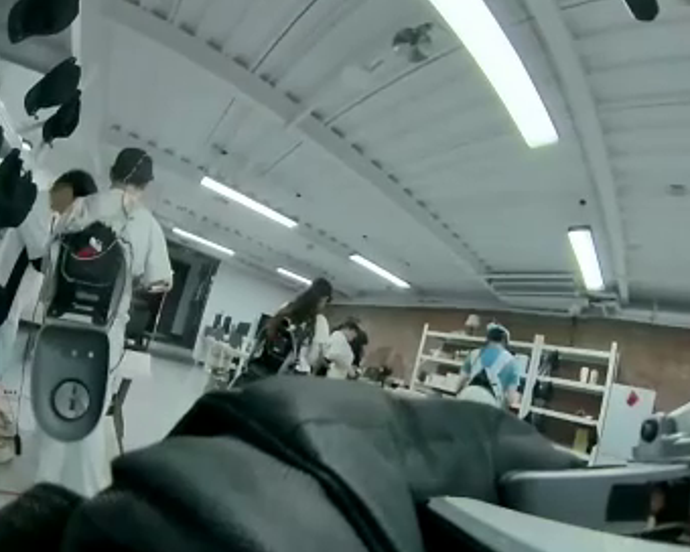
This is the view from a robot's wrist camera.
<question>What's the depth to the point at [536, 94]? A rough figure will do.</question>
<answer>Approximately 1.34 m</answer>
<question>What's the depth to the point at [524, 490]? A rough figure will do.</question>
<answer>Approximately 0.11 m</answer>
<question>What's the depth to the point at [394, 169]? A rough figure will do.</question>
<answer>Approximately 3.04 m</answer>
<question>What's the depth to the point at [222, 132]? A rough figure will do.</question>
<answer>Approximately 3.20 m</answer>
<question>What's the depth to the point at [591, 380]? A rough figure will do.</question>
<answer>Approximately 2.85 m</answer>
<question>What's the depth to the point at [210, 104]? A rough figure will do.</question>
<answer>Approximately 2.81 m</answer>
